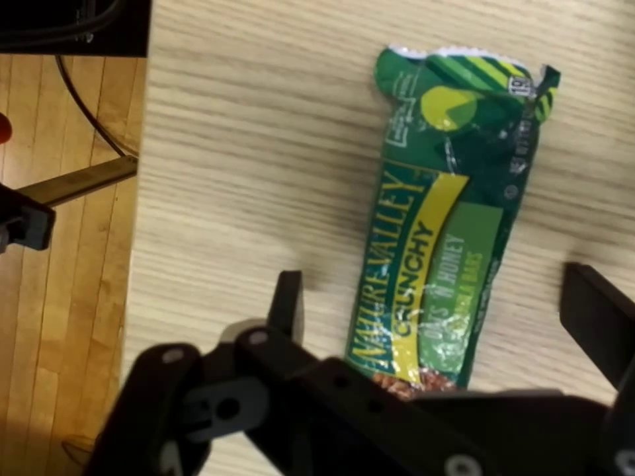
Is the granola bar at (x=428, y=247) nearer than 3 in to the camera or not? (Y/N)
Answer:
N
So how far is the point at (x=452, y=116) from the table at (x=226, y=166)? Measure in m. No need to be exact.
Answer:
0.08 m
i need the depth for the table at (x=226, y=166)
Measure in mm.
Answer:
163 mm
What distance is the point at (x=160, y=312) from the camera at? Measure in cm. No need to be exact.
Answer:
19 cm
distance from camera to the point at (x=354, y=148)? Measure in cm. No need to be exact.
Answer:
15 cm
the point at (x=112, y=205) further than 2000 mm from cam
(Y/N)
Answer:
N
